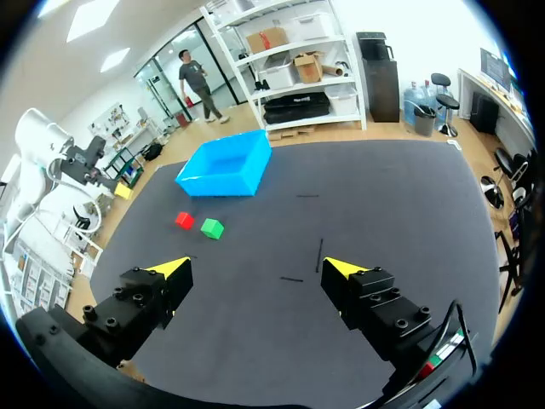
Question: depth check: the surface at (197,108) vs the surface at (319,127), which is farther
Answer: Farther: the surface at (197,108)

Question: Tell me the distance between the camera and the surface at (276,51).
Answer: Approximately 120 centimetres.

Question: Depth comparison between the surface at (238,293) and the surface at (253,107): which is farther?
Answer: The surface at (253,107) is deeper.

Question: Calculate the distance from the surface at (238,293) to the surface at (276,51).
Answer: Roughly 173 centimetres in a straight line.

